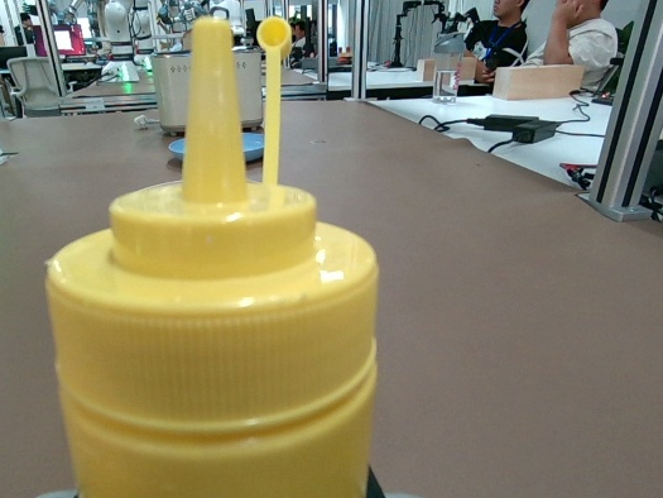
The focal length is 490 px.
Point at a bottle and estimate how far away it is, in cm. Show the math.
Location: (211, 396)
Edges: (49, 302), (376, 302)
Size in the image = 376 - 49 = 327 px
Actual size: about 5.4 cm
Distance from the camera = focal length * actual size / size in the image = 490 * 5.4 / 327 = 8.1 cm
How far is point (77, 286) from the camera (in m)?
0.075
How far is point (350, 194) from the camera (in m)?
0.692
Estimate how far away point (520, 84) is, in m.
1.549
